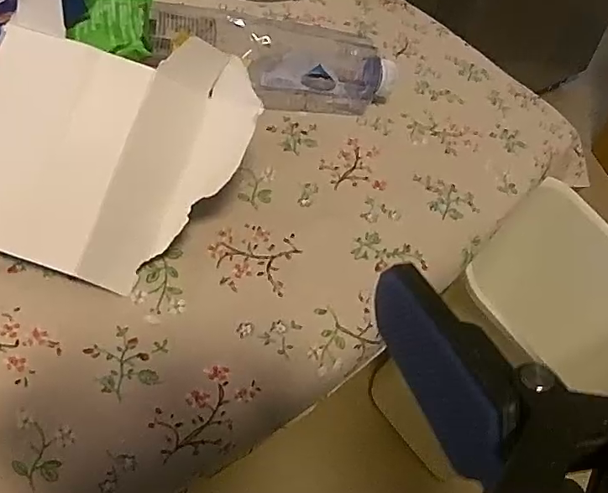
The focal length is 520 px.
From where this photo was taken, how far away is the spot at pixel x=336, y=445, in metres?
approximately 0.575 metres
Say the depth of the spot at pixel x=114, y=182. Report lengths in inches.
approximately 9.9 inches
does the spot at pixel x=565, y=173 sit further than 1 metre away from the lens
no
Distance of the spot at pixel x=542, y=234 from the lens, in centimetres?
approximately 56.5 centimetres
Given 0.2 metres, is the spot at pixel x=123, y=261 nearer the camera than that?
no
